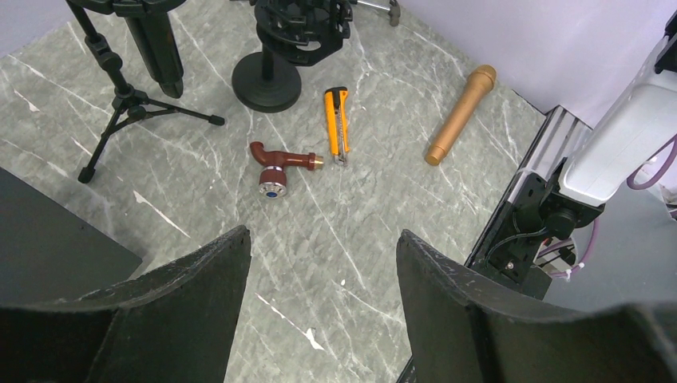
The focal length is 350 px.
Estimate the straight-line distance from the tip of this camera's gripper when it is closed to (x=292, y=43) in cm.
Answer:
30.6

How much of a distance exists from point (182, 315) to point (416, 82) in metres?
0.624

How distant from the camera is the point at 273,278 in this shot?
0.459 meters

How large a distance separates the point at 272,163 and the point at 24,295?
0.296m

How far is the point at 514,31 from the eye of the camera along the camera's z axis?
2.095 feet

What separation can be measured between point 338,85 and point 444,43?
258 mm

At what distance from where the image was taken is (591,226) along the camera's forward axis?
609 millimetres

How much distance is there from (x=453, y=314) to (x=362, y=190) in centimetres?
45.7

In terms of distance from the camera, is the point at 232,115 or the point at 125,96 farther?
the point at 232,115

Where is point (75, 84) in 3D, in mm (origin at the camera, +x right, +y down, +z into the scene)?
(-376, -156, 488)

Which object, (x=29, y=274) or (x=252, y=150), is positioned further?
(x=252, y=150)

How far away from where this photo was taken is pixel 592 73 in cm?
61.5

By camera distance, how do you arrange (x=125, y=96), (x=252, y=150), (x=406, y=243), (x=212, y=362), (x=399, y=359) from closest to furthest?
(x=212, y=362) < (x=406, y=243) < (x=125, y=96) < (x=399, y=359) < (x=252, y=150)

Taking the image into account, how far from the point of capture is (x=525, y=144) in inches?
25.28

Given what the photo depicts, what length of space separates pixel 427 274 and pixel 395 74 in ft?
1.927

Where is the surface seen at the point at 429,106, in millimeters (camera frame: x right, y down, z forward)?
(165, -157, 620)

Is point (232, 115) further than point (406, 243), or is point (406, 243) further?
point (232, 115)

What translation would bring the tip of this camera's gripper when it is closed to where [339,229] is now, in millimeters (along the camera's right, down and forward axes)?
(9, 34, 354)

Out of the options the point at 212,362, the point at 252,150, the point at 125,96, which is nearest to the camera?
the point at 212,362

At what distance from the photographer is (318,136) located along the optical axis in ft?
1.797

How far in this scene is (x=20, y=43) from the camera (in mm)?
487

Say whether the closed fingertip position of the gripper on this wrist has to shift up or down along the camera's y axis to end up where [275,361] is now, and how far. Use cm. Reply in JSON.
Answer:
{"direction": "down", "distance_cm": 19.2}

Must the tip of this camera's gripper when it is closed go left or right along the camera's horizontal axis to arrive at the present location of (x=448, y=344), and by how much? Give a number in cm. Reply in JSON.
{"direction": "right", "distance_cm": 3.2}

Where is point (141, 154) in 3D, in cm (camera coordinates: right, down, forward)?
(-27.3, -5.5, 47.6)

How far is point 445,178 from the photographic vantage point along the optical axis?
1.885 ft

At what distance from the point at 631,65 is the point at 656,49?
33.5 cm

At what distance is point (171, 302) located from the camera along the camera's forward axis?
0.078m
